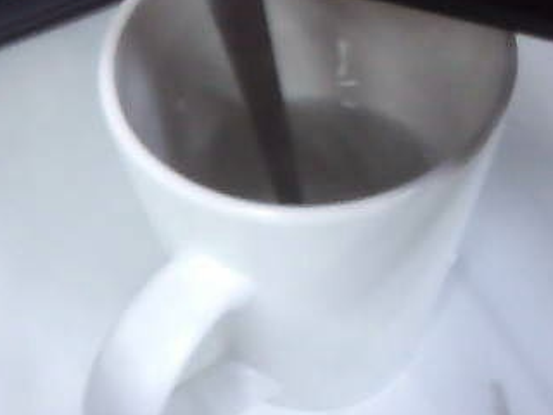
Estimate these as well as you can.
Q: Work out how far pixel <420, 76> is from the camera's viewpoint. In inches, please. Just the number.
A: 7.5
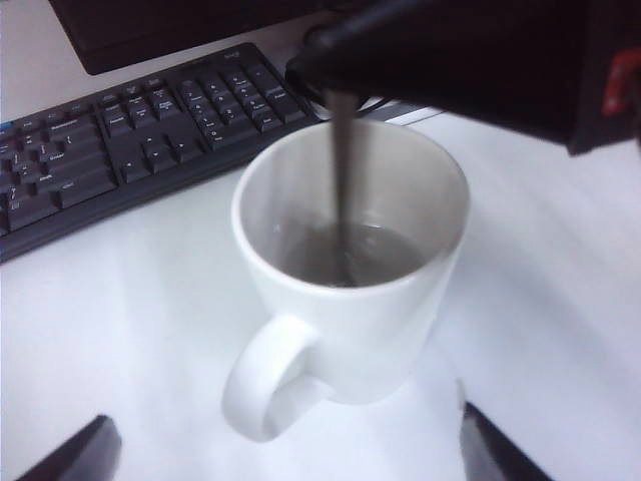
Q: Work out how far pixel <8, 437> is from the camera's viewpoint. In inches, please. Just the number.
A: 9.3
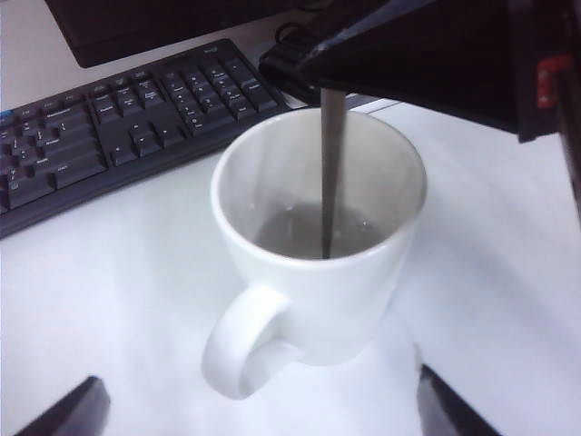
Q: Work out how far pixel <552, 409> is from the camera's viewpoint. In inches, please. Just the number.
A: 8.5
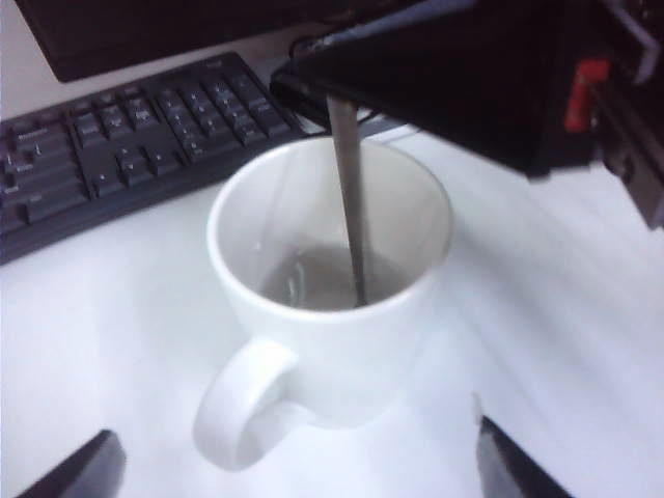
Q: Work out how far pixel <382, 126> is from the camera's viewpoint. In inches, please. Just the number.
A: 14.9
